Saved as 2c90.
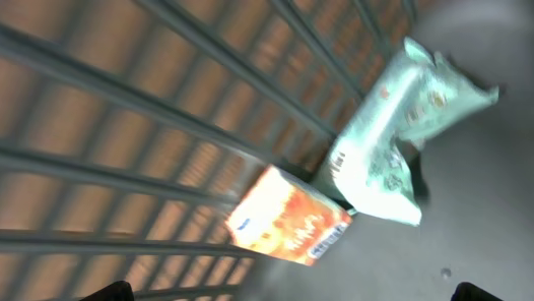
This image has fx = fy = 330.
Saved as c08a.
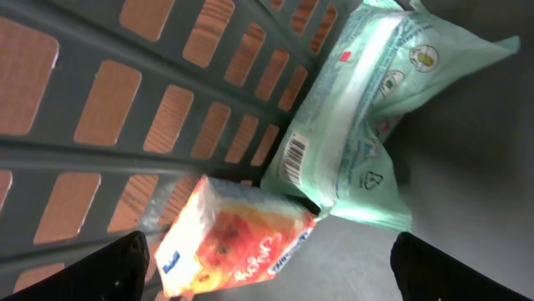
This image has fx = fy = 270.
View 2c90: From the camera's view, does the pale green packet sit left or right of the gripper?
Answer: Right.
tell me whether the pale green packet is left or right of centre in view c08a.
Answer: Right.
